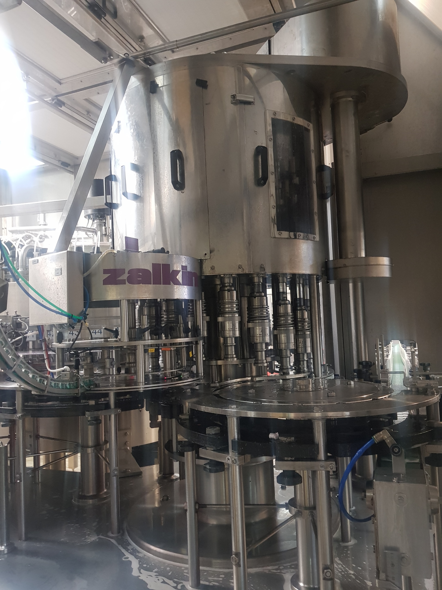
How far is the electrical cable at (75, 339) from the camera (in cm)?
157.0
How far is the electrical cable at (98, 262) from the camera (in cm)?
164.0
